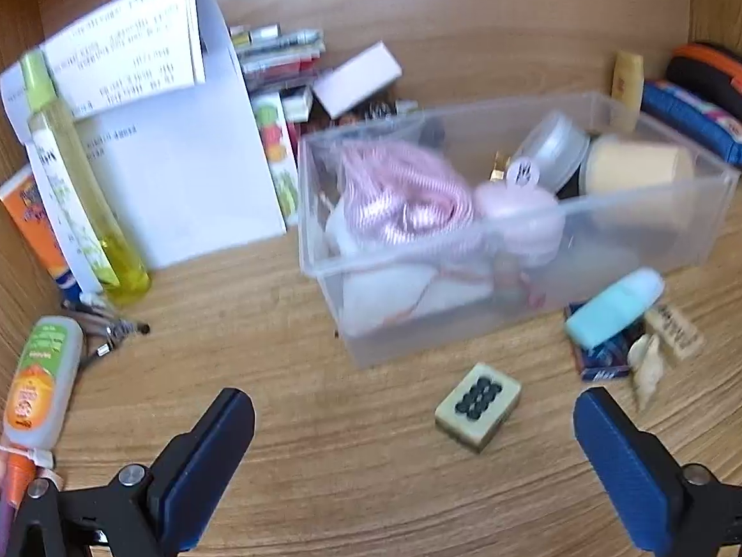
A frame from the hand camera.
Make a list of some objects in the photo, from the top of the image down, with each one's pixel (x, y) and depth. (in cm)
1. pink yarn bundle: [394, 193], 18.9 cm
2. clear plastic bin: [385, 303], 17.3 cm
3. wooden domino: [679, 335], 17.8 cm
4. dark blue small box: [608, 361], 17.8 cm
5. wooden domino: [472, 413], 15.7 cm

